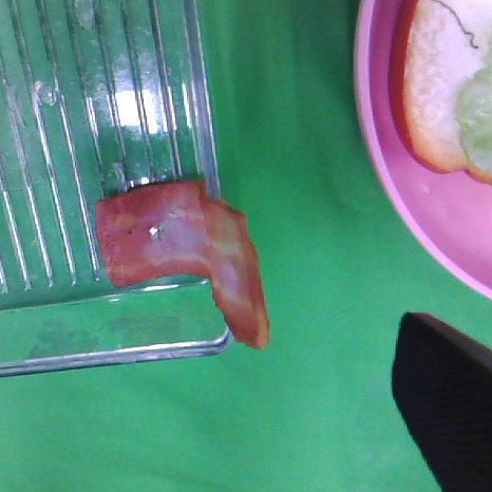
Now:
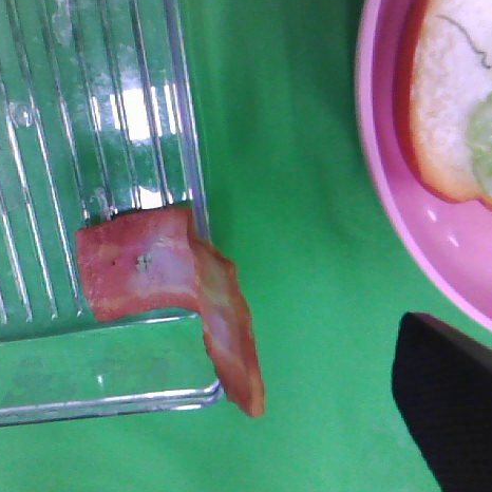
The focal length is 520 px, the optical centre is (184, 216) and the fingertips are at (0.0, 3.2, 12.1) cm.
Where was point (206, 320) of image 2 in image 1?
[216, 275]
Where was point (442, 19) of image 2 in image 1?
[435, 2]
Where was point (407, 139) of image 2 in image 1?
[400, 114]
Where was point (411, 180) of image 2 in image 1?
[404, 153]
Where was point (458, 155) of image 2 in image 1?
[447, 129]
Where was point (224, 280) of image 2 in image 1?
[235, 230]
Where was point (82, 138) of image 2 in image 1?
[102, 116]
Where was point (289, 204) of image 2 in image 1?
[292, 178]
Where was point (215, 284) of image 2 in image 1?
[226, 235]
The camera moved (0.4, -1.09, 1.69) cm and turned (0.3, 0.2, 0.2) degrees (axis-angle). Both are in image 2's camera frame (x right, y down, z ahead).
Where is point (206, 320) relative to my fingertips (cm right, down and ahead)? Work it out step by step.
Same point in image 1: (216, 275)
Lens distortion: small
Without the rotation = (216, 275) rotated by (-0.3, -0.2, -0.2) degrees = (214, 278)
Disparity in y = 278 - 320 = -42 px
Pixels from centre = 278 - 216 = 62 px
Depth = (focal length * move down - pixels from centre * move ahead) / disparity = (520 * (-1.09) - 62 * 1.69) / (-42) = (-566.8 - 104.78) / (-42) = -671.58 / (-42) = 16.0 cm
Right of the camera = (x - centre x) * depth / focal length = (206 - 184) * 16.0 / 520 = 0.7 cm
Down from the camera = (y - centre y) * depth / focal length = (320 - 216) * 16.0 / 520 = 3.2 cm
From the fingertips = (right, down, depth) - fingertips = (0.7, 3.2, 16.0) - (0.0, 3.2, 12.1) = (0.7, 0.0, 3.9) cm
Between the fingers? no
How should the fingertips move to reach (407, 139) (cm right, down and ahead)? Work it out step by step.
Same point in image 1: (400, 114)
Lens distortion: small
Without the rotation = (400, 114) rotated by (-0.3, -0.2, -0.2) degrees = (397, 116)
Disparity in y = 116 - 139 = -23 px
Pixels from centre = 116 - 216 = -100 px
Depth = (focal length * move down - pixels from centre * move ahead) / disparity = (520 * (-1.09) - (-100) * 1.69) / (-23) = (-566.8 - (-169)) / (-23) = -397.8 / (-23) = 17.3 cm
Right of the camera = (x - centre x) * depth / focal length = (407 - 184) * 17.3 / 520 = 7.4 cm
Down from the camera = (y - centre y) * depth / focal length = (139 - 216) * 17.3 / 520 = -2.6 cm
From the fingertips = (right, down, depth) - fingertips = (7.4, -2.6, 17.3) - (0.0, 3.2, 12.1) = (7.4, -5.8, 5.2) cm
Between the fingers? no
